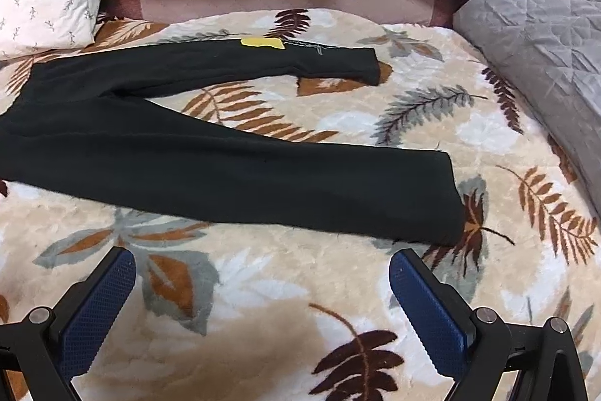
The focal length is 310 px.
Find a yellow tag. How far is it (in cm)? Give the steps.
Position in the image: (276, 43)
Endpoints: (240, 40), (283, 44)
Apparent span = √((283 - 240)² + (44 - 40)²) = 43 px
Real span ≈ 6.6 cm
Distance = focal length × real span / apparent span = 310 × 6.6 / 43 = 47.6 cm
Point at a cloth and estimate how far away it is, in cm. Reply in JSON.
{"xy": [82, 131], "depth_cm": 28.8}
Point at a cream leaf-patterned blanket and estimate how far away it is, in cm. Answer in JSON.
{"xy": [265, 346], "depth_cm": 16.8}
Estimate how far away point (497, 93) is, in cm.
38.6
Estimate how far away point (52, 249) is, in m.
0.21
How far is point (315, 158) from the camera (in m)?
0.27
